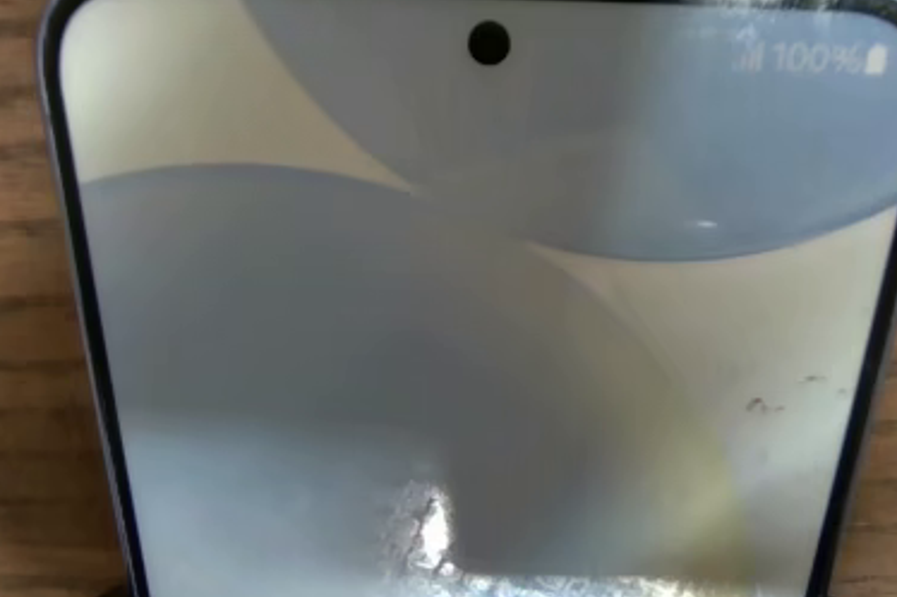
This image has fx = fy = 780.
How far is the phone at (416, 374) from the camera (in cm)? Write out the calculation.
Physical span: about 8.1 cm
Edge pixels: (92, 374), (879, 374)
Span in pixels = 879 - 92 = 787 px
Depth = focal length * physical span / span in pixels = 780 * 8.1 / 787 = 8.0 cm
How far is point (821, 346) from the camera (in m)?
0.08
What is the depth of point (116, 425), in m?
0.08
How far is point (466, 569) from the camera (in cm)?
8.9
